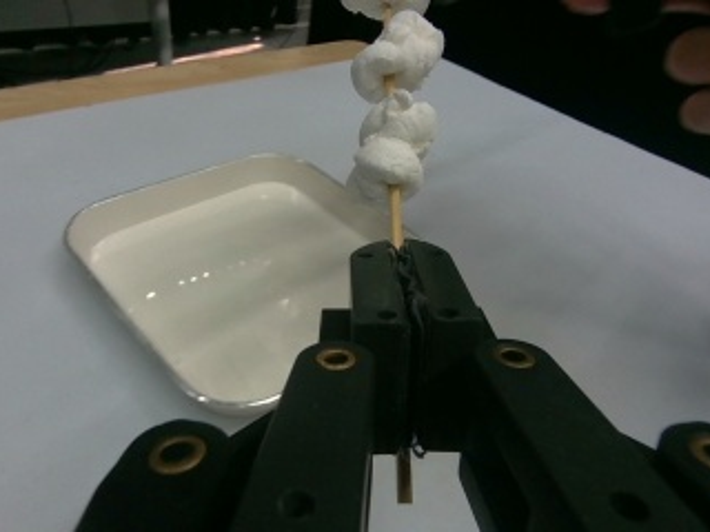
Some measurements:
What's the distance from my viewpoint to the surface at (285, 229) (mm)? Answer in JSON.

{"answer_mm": 285}

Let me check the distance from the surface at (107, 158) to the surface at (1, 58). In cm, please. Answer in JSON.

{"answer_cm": 188.6}

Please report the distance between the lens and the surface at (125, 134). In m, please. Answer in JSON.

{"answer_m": 0.337}

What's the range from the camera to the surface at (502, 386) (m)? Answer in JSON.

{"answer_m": 0.062}

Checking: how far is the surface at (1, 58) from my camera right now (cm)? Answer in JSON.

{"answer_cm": 169.2}

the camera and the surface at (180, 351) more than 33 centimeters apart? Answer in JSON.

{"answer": false}

